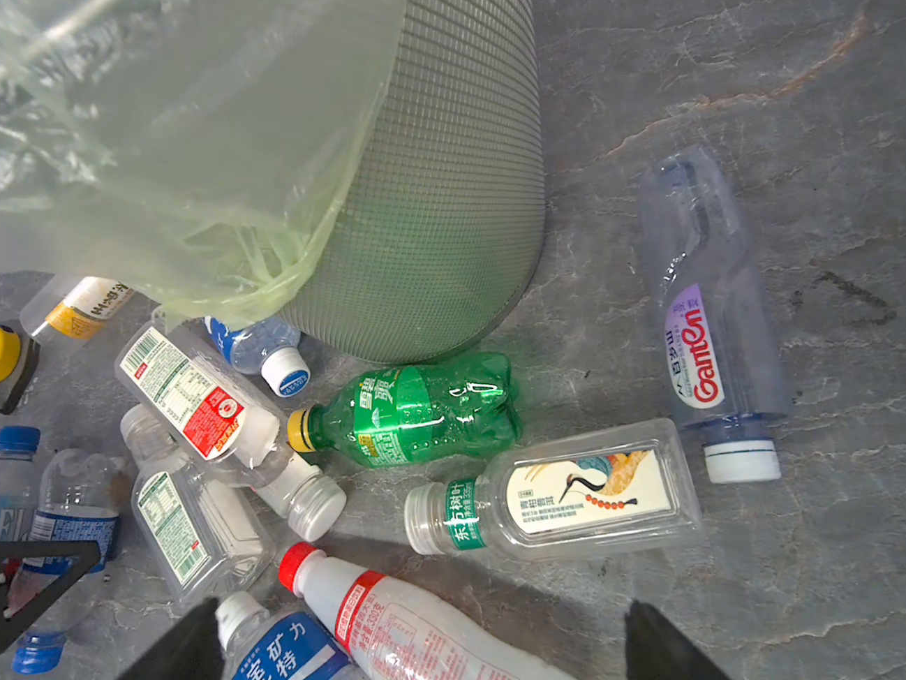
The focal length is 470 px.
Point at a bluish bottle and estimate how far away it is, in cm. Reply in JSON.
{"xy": [723, 353], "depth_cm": 24.5}
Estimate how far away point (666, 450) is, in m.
0.228
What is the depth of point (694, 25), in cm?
35.6
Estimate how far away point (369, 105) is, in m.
0.133
